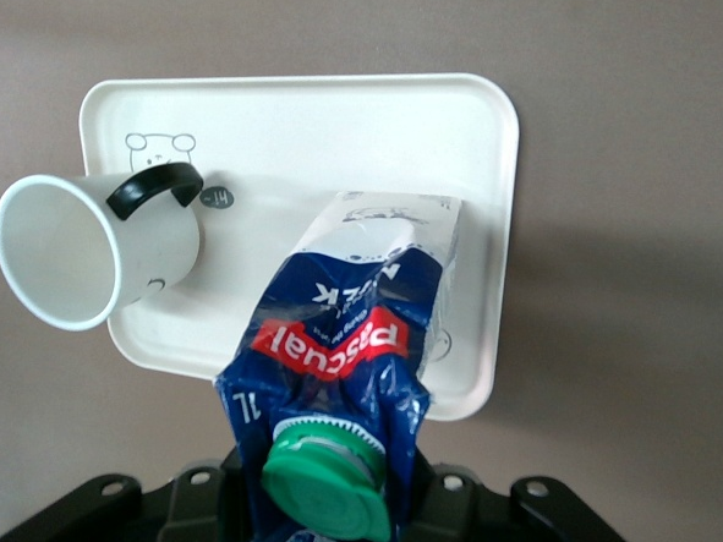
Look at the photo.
Input: How far does point (618, 351) lie from the point of view of this shot?
A. 17.4 centimeters
B. 29.0 centimeters
C. 48.3 centimeters
Output: B
Input: In this picture, how far from the camera is point (324, 105)?
A. 49.2 centimeters
B. 18.4 centimeters
C. 30.1 centimeters
Output: C
Input: Which would the camera see as farther away: point (269, 518) or point (410, 37)?
A. point (269, 518)
B. point (410, 37)
Output: B
Input: Depth of point (410, 209) from the viewer?
A. 42.7 centimeters
B. 22.8 centimeters
C. 12.1 centimeters
D. 6.5 centimeters
Output: B
Input: Please identify which of point (133, 237) and point (4, 45) is nearest the camera.
A. point (133, 237)
B. point (4, 45)
Output: A
Input: In the actual world, point (269, 518) is how far from point (4, 45)?
A. 21.3 centimeters
B. 42.2 centimeters
Output: B
Input: Give the 3D distance separating point (133, 237) and point (324, 105).
A. 14.2 centimeters
B. 3.5 centimeters
C. 7.1 centimeters
D. 28.7 centimeters
Output: A
